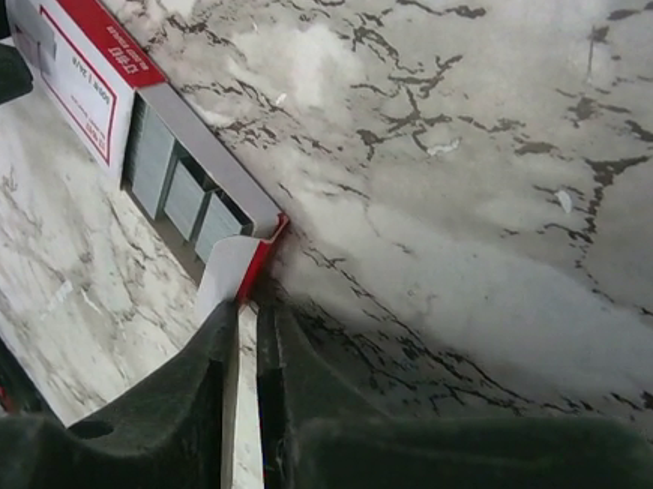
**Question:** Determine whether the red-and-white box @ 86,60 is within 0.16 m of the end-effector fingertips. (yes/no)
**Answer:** Yes.

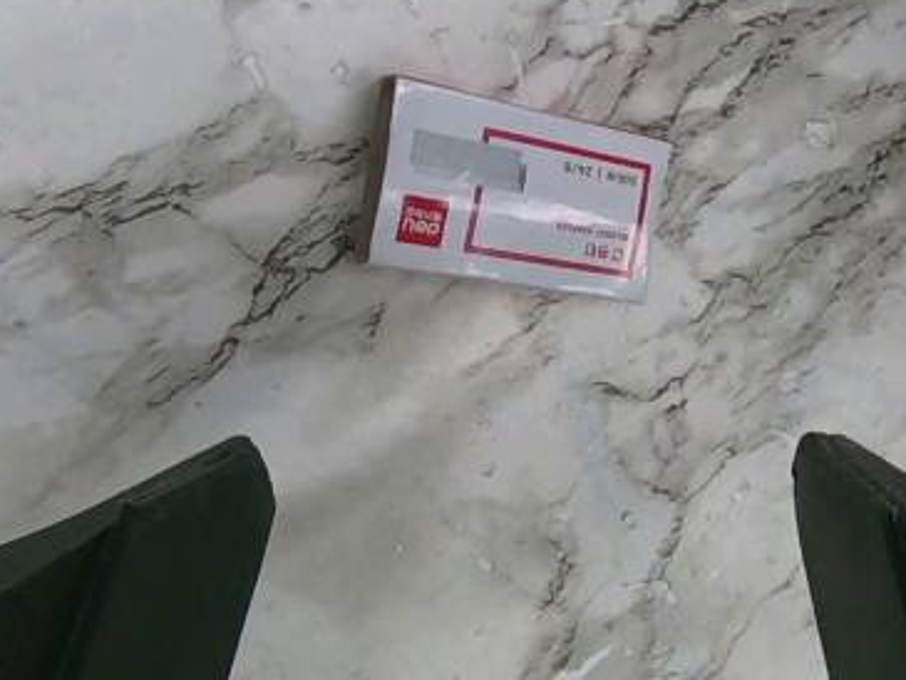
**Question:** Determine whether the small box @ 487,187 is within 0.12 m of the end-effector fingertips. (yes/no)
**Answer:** Yes.

